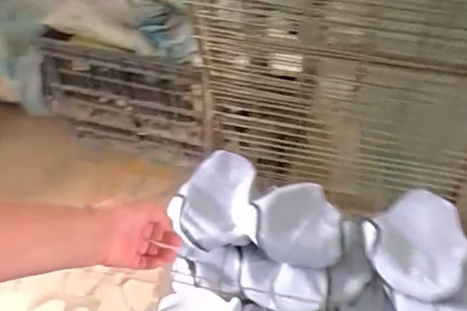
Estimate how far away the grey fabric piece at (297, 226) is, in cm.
101.2
